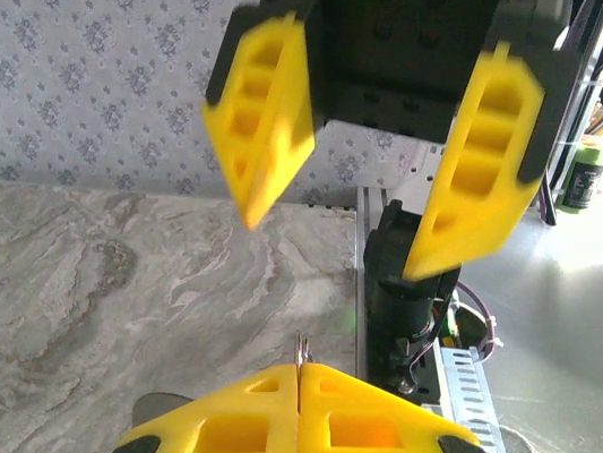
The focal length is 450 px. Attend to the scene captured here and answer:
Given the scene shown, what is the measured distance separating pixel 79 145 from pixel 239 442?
0.832 m

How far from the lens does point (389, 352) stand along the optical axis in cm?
45.8

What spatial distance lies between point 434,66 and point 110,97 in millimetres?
699

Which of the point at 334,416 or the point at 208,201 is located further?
the point at 208,201

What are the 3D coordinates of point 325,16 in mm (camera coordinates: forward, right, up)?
(158, 8, 75)

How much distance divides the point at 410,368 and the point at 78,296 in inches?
15.32

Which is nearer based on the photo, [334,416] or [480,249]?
[334,416]

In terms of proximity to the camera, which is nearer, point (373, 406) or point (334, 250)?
point (373, 406)

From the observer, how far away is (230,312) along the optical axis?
0.514 m

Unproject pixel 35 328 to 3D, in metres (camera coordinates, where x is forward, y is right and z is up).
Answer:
(0.480, -0.295, -0.113)

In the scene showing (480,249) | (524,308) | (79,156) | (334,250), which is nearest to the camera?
(480,249)

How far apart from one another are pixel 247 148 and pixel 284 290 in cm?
42.6

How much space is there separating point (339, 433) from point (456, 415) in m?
0.399

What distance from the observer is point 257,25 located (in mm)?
142

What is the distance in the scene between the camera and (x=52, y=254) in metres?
0.587

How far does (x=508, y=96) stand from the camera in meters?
0.124

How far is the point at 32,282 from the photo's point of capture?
541mm

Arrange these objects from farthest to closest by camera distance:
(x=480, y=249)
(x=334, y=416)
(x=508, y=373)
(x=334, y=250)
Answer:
(x=334, y=250)
(x=508, y=373)
(x=480, y=249)
(x=334, y=416)

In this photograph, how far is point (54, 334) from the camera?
1.555 ft

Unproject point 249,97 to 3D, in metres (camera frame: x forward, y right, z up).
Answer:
(0.141, -0.017, 0.041)

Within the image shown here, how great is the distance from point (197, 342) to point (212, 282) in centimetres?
9.6

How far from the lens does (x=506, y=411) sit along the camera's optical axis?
16.60 inches

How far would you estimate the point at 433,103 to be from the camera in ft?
0.552
